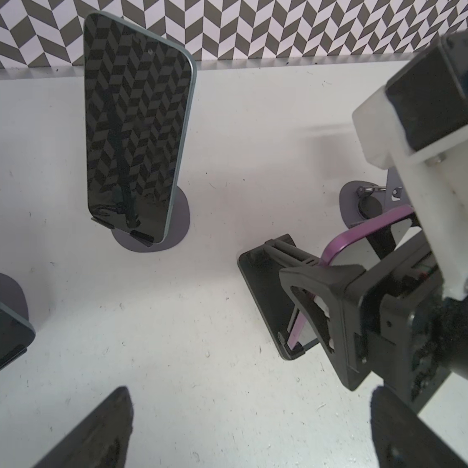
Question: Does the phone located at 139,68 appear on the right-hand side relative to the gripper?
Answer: no

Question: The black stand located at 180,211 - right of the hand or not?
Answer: no

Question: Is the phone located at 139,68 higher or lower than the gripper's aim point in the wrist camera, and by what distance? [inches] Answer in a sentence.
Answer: The up/down offset of the phone located at 139,68 from the tool axis, in the gripper's own frame, is 3.9 inches up.

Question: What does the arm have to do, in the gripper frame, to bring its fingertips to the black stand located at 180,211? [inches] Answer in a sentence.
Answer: Using the gripper's own axes, the move from the fingertips to the black stand located at 180,211 is 2.8 inches left, 1.1 inches down and 9.3 inches forward.

